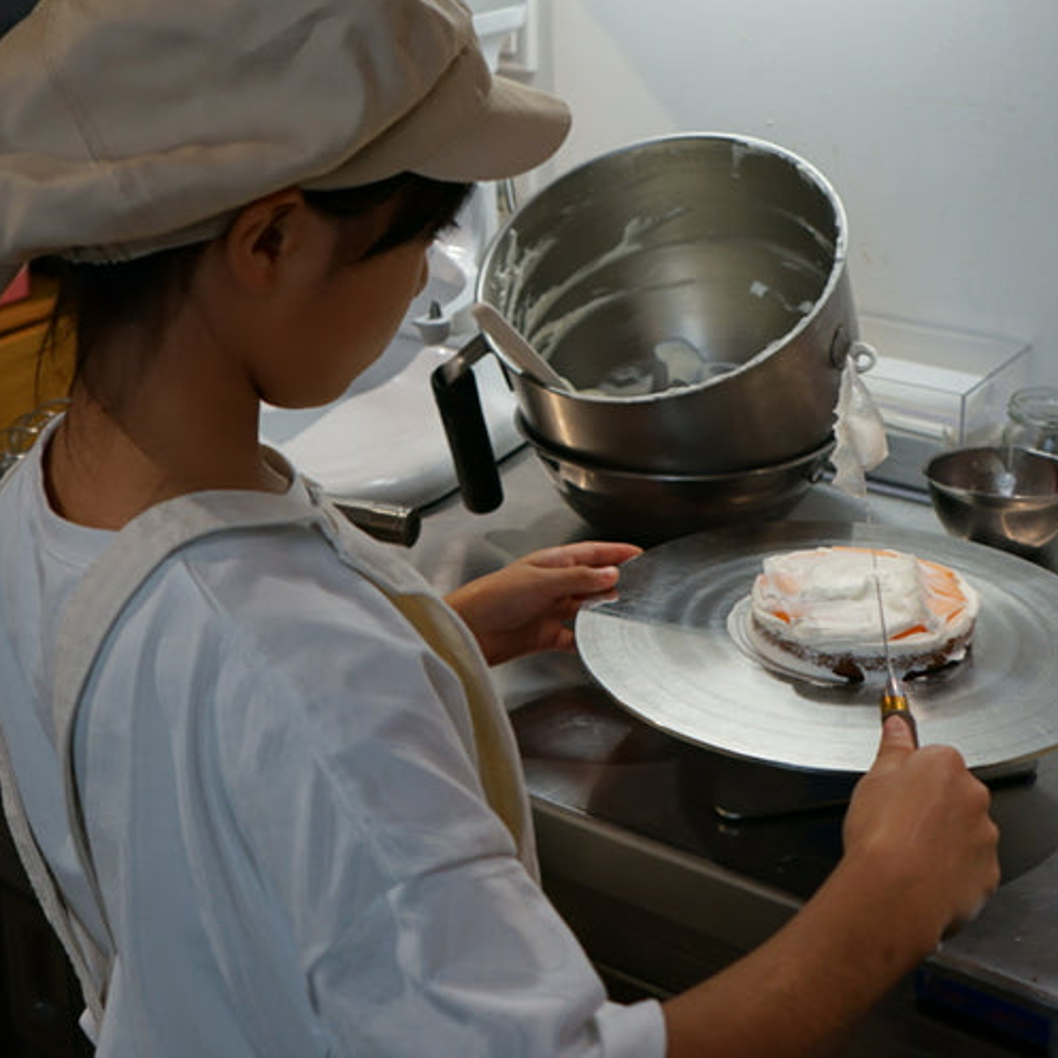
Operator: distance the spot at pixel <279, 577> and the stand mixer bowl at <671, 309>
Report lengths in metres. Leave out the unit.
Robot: 0.76
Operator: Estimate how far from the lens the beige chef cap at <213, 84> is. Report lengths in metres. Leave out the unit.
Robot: 1.20
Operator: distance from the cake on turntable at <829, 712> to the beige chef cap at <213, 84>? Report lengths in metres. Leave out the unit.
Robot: 0.59
